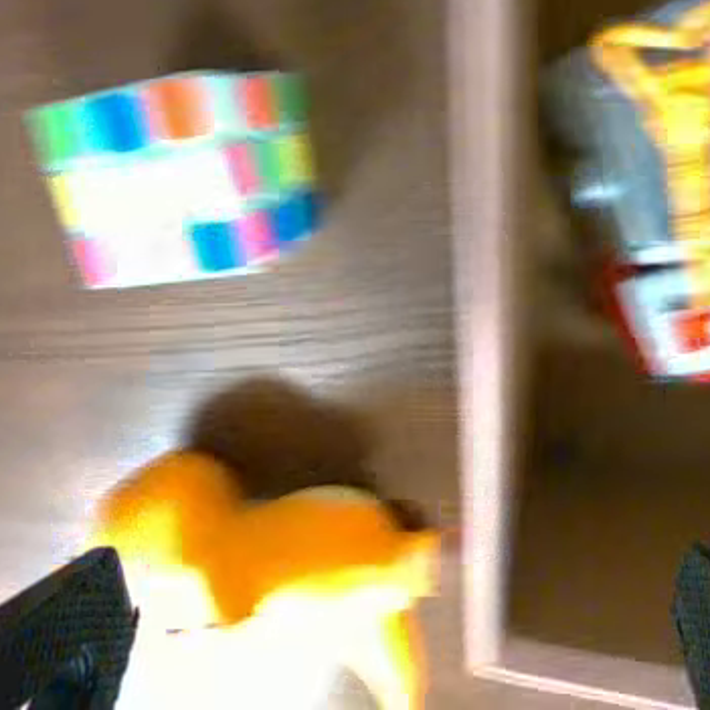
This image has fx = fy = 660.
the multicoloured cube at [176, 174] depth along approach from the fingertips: 0.117 metres
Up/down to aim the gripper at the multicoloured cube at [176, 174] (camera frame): up
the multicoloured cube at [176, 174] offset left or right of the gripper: left: 0.066 metres
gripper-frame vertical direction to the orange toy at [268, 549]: down
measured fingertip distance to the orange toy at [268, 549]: 0.167 metres
